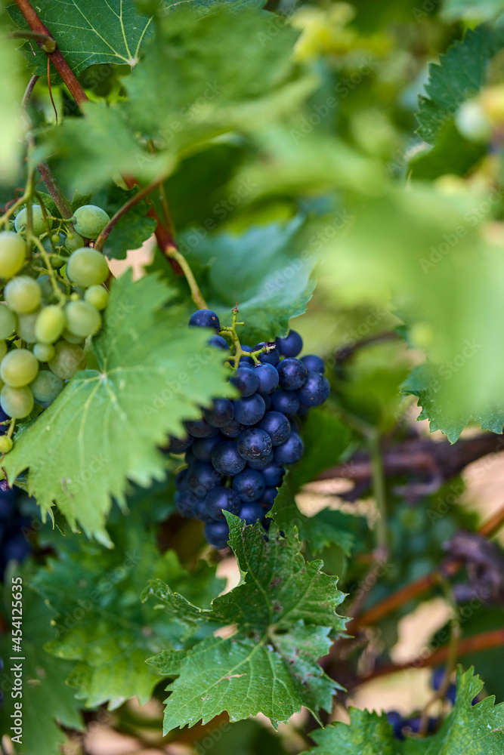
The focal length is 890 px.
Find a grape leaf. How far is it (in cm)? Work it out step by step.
Position in the image: (258, 638)
Opposite edges: (165, 731), (304, 559)
Apparent size = sqrt((304 - 165)^2 + (731 - 559)^2) = 221 px
Actual size: about 10.2 cm
Distance from the camera = focal length * actual size / apparent size = 890 * 10.2 / 221 = 41.1 cm
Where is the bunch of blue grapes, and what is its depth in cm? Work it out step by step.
Position in the image: (247, 432)
Opposite edges: (206, 538), (290, 332)
Apparent size = sqrt((290 - 206)^2 + (538 - 332)^2) = 222 px
Actual size: about 10.3 cm
Distance from the camera = focal length * actual size / apparent size = 890 * 10.3 / 222 = 41.3 cm
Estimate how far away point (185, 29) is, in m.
0.344
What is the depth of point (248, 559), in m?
0.403
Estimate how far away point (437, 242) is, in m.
0.293
